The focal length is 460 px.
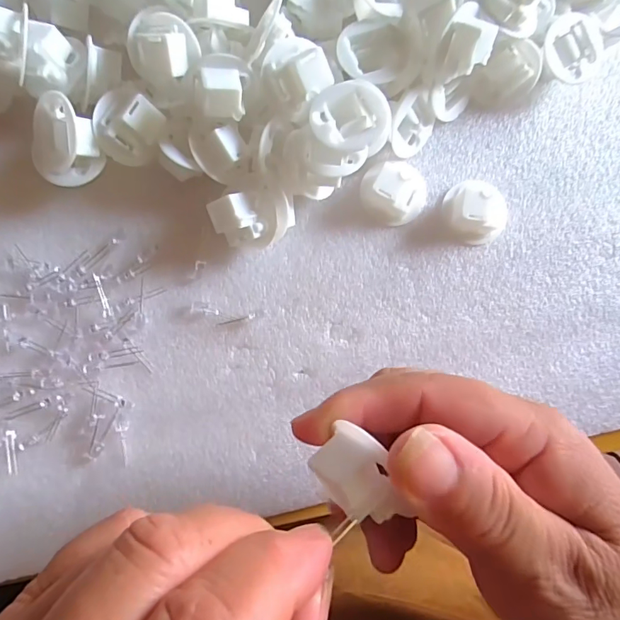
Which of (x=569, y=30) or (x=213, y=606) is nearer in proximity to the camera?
(x=213, y=606)

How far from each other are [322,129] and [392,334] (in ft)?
0.334

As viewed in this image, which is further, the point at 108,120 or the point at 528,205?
the point at 528,205

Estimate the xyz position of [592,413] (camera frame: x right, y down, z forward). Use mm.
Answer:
(143, 52, 230)

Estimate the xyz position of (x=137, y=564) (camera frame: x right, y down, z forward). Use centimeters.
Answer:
(-3.3, 4.8, 8.7)

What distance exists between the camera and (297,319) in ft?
0.740

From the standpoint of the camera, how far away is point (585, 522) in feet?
0.397

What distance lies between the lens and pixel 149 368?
219mm

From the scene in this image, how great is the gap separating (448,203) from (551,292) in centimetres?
7.1

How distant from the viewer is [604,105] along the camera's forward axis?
0.246 m

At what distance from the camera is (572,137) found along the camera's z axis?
24.2 centimetres

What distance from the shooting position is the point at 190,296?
0.223 m

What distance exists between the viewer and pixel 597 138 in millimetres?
243

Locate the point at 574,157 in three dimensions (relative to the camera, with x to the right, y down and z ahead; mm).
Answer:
(141, -81, 242)

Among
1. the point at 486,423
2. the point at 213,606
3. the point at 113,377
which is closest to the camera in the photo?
the point at 213,606

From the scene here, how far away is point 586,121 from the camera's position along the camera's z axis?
0.801 ft

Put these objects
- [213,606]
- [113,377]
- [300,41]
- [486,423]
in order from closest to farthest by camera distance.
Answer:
[213,606] → [486,423] → [300,41] → [113,377]

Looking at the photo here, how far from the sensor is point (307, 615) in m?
0.102

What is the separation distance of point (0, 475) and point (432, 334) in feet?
0.705

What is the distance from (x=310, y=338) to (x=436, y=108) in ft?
0.429

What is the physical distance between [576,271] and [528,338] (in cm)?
4.5

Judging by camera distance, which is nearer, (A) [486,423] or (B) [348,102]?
(A) [486,423]

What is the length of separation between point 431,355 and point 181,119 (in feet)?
0.549
